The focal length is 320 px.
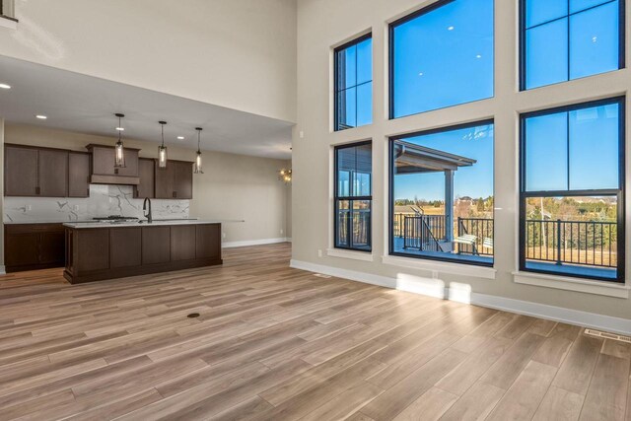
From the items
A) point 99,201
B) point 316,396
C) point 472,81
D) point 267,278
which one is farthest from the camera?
point 99,201

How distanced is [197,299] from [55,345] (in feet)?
5.03

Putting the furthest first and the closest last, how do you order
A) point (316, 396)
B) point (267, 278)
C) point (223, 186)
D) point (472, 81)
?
point (223, 186)
point (267, 278)
point (472, 81)
point (316, 396)

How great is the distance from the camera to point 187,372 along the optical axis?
226cm

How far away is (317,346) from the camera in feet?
8.81

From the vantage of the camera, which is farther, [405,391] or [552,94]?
[552,94]

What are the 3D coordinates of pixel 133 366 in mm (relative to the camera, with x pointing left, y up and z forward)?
(1334, -1143, 2354)

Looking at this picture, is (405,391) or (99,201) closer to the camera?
(405,391)

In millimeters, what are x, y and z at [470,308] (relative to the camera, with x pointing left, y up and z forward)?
(-1798, -1130, 3715)

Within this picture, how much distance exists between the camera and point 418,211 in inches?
184

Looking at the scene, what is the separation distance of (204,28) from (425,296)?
5016 mm

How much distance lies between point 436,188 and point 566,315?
200 cm

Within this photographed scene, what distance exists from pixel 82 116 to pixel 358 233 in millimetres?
5217

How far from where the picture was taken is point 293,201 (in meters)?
6.21

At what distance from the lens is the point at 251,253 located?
26.2 feet

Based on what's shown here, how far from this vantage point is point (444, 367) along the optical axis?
2334 mm

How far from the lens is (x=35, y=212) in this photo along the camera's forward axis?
6352 mm

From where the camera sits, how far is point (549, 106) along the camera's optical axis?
11.1 ft

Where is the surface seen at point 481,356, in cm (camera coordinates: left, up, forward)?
(-130, -114, 250)

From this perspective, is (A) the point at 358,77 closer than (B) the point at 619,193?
No

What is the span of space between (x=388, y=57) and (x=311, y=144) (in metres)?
1.91

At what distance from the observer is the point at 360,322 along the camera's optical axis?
3.23 meters

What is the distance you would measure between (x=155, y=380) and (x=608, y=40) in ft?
16.2
